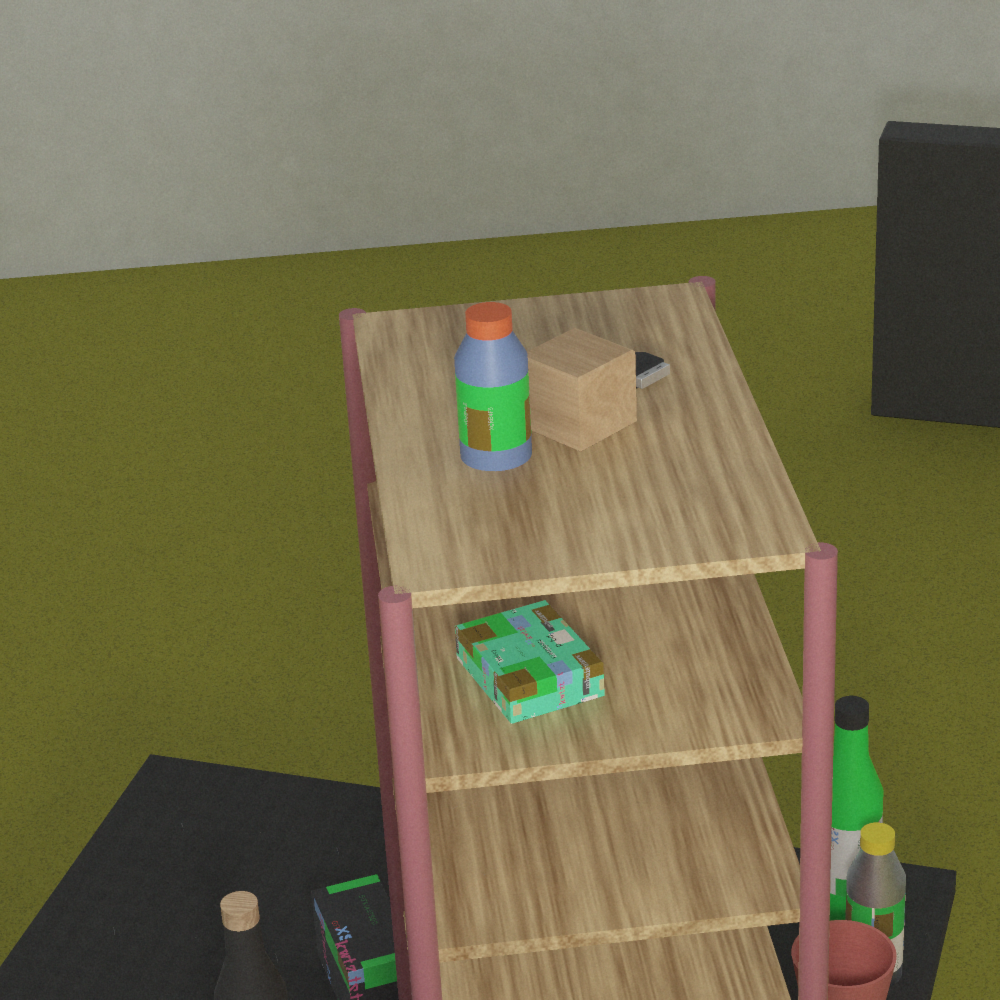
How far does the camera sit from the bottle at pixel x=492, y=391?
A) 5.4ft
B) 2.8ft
A) 5.4ft
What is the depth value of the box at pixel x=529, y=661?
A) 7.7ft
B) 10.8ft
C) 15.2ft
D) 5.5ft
D) 5.5ft
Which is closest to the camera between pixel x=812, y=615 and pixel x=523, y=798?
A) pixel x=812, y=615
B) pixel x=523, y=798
A) pixel x=812, y=615
